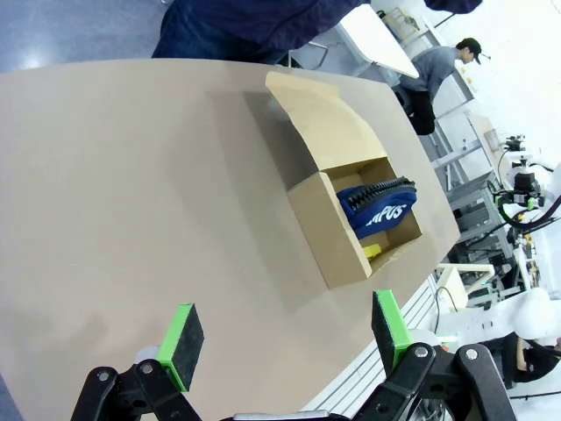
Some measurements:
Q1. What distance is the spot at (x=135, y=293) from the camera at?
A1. 33.6 centimeters

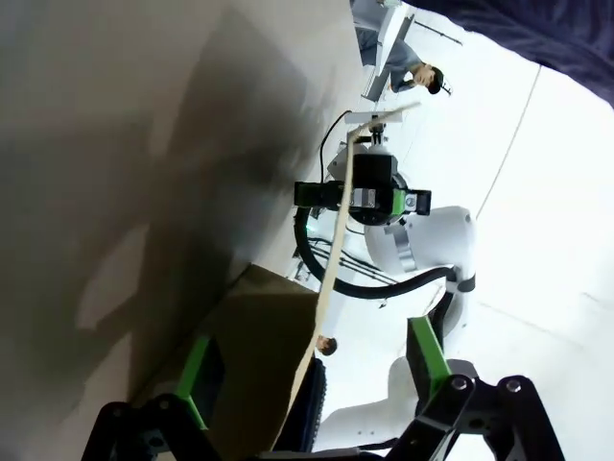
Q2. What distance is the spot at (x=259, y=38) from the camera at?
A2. 14.3 centimeters

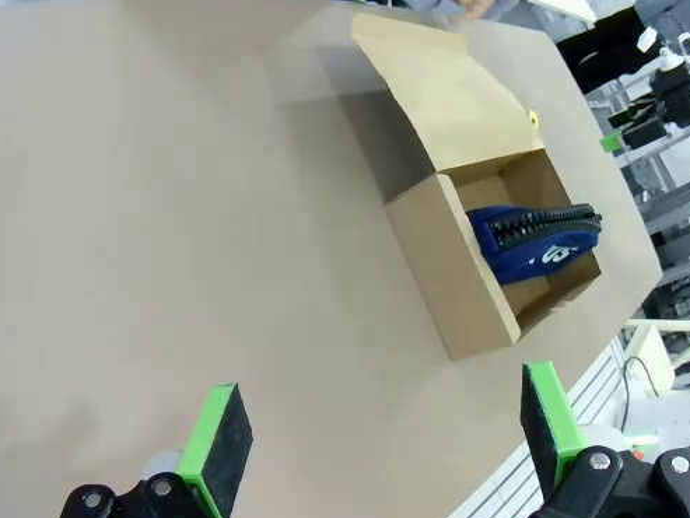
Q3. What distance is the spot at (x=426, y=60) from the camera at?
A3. 56.4 centimeters

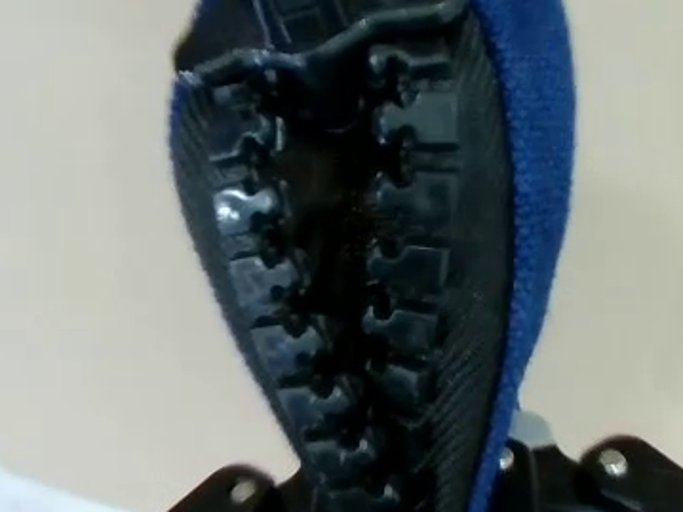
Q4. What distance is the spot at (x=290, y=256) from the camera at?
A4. 7.7 centimeters

